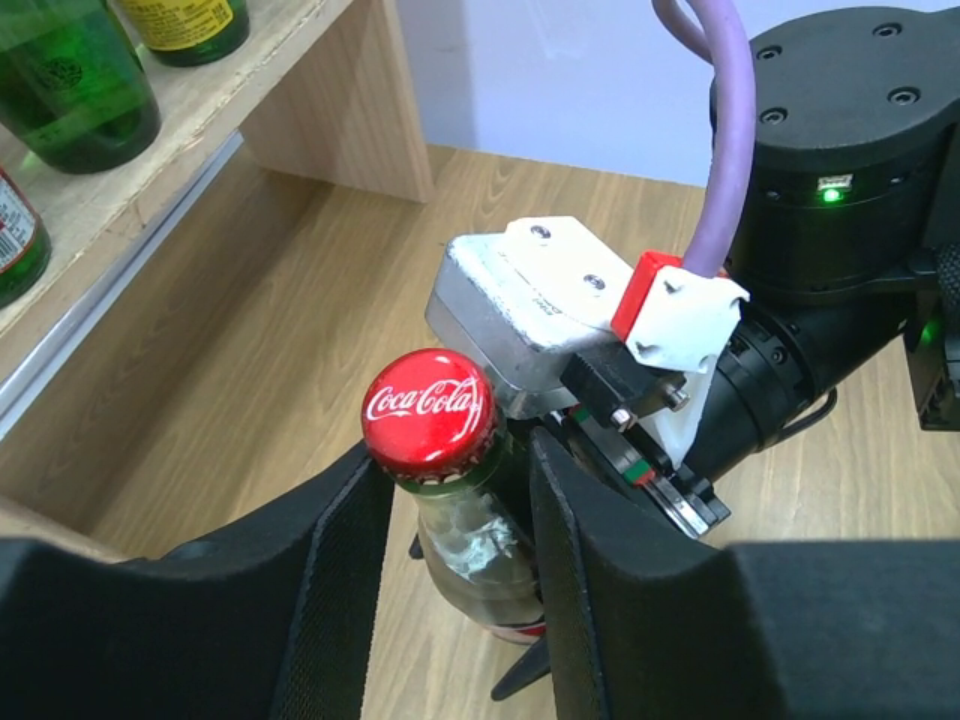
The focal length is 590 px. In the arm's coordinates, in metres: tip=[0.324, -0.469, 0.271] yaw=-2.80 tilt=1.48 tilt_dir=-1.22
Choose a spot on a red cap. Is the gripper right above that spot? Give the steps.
Red cap: pixel (428, 405)
Where the gripper would land: (458, 441)
Gap right in the image ≈ 0.001 m
Gap up in the image ≈ -0.015 m, after correcting for the viewing angle (in raw pixels, the point is above the landing spot)
Image right, in the arm's axes = (cos(yaw), sin(yaw)) = (cos(-2.80), sin(-2.80)) = (-0.942, -0.335)
Image up, in the arm's axes = (-sin(yaw), cos(yaw)) = (0.335, -0.942)
Move = gap right · image right + gap up · image up = 0.001 · (-0.942, -0.335) + (-0.015) · (0.335, -0.942) = (-0.006, 0.014) m
Goal = tip + move = (0.324, -0.469) + (-0.006, 0.014) = (0.318, -0.455) m
Length of the move = √((-0.006)² + 0.014²) = 0.015 m
Lined up (within 0.02 m)? 0.015 < 0.02, so yes
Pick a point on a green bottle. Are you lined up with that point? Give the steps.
Green bottle: pixel (188, 33)
Where the gripper would land: (458, 441)
Gap right in the image ≈ -0.147 m
Gap up in the image ≈ 0.241 m
Image right, in the arm's axes = (cos(yaw), sin(yaw)) = (cos(-2.80), sin(-2.80)) = (-0.942, -0.335)
Image up, in the arm's axes = (-sin(yaw), cos(yaw)) = (0.335, -0.942)
Move = gap right · image right + gap up · image up = -0.147 · (-0.942, -0.335) + 0.241 · (0.335, -0.942) = (0.219, -0.178) m
Goal = tip + move = (0.324, -0.469) + (0.219, -0.178) = (0.543, -0.647) m
Length of the move = √(0.219² + (-0.178)²) = 0.282 m
Lined up (within 0.02 m)? 0.282 ≥ 0.02, so no
